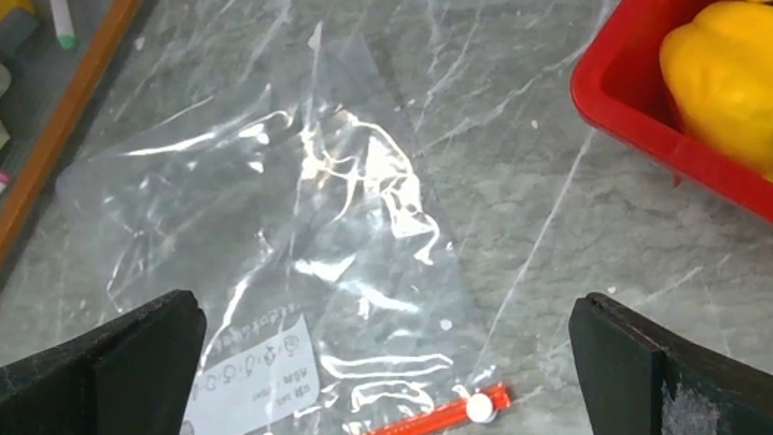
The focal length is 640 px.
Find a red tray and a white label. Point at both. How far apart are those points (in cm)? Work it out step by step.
Red tray: pixel (619, 89), depth ≈ 30.6 cm
White label: pixel (255, 387), depth ≈ 42.9 cm
Difference in the image plane ≈ 26.8 cm
Depth difference = 42.9 - 30.6 = 12.3 cm
Distance = √(difference in the image plane² + depth difference²) = √(26.8² + 12.3²) = 29.5 cm
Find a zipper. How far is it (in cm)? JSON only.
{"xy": [445, 416], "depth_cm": 37.0}
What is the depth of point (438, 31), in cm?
42.4
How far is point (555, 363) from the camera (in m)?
0.35
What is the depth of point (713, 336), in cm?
32.6
